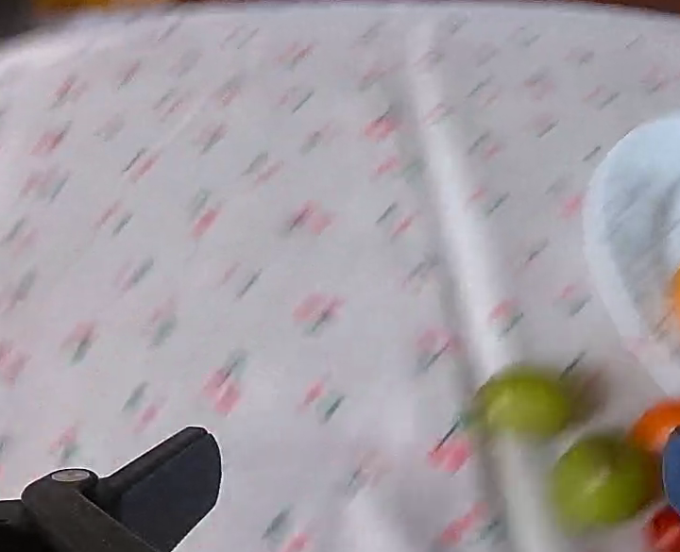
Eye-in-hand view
1. If I drew a straight line from the plate at column 639, row 196 to the spot at pixel column 378, row 283, how long would it be?
0.12 meters
2. Guess how far the plate at column 639, row 196 is from the lens.
0.28 meters
3. Estimate depth: the spot at pixel column 596, row 54.
0.36 meters
4. For this image, determine the depth of the spot at pixel column 183, row 546.
0.20 meters
